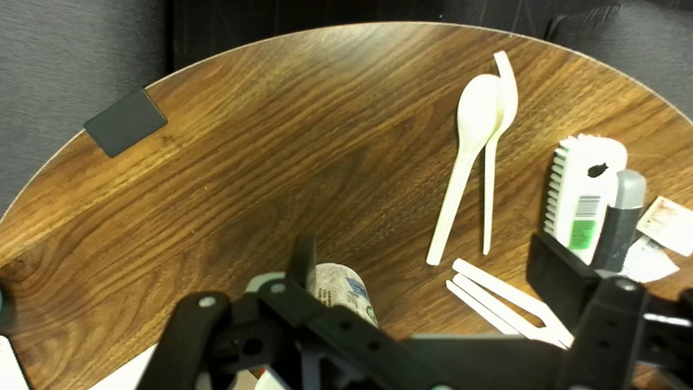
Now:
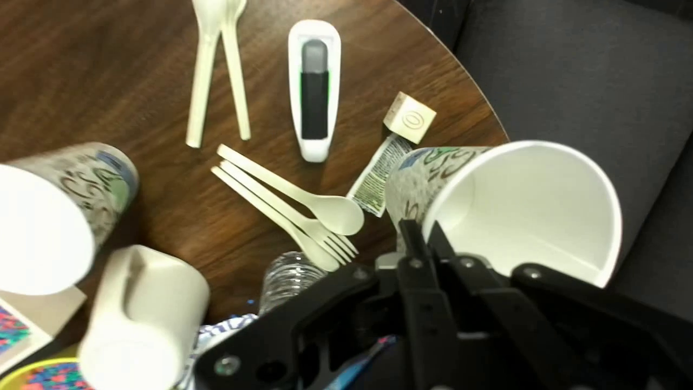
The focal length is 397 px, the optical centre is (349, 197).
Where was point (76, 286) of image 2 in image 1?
out of view
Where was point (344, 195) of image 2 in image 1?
hidden
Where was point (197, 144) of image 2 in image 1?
[436, 262]
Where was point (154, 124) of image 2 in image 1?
[392, 242]
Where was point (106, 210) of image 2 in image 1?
hidden
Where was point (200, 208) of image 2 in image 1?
[423, 320]
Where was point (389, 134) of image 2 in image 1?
[635, 238]
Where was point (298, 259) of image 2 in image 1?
hidden
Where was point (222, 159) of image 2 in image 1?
[455, 273]
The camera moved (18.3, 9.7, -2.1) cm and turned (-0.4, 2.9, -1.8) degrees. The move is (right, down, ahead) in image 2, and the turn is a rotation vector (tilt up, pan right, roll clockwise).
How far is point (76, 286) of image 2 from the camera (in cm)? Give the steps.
Match in image 1: out of view, so can't triangulate
Depth ≈ 38.3 cm
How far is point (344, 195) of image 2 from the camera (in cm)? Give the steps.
Match in image 1: hidden, so can't triangulate
Depth ≈ 38.1 cm
